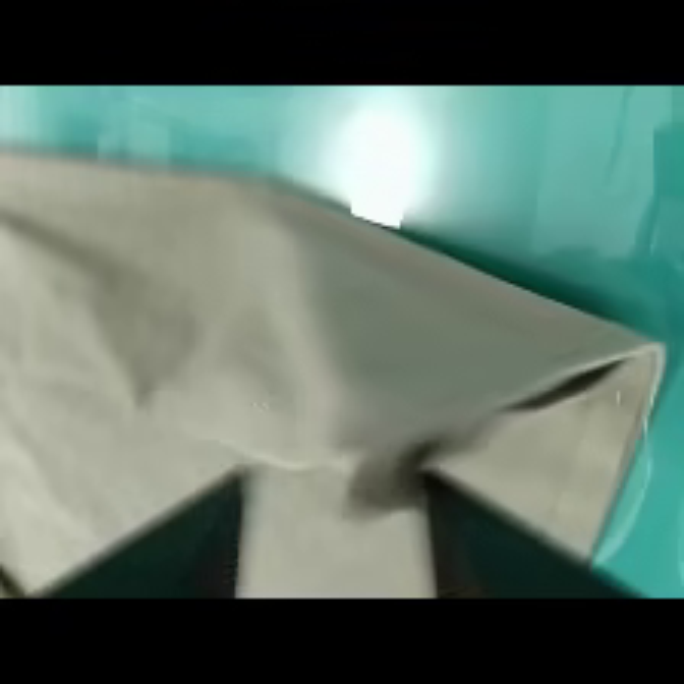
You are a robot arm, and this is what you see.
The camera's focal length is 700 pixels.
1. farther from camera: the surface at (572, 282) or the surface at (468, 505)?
the surface at (572, 282)
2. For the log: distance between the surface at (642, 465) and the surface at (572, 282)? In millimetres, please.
82 millimeters
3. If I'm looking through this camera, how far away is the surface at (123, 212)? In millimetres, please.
376 millimeters
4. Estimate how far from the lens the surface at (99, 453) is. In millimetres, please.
419 millimeters
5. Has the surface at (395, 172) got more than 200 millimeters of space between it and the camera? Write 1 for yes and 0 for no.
1
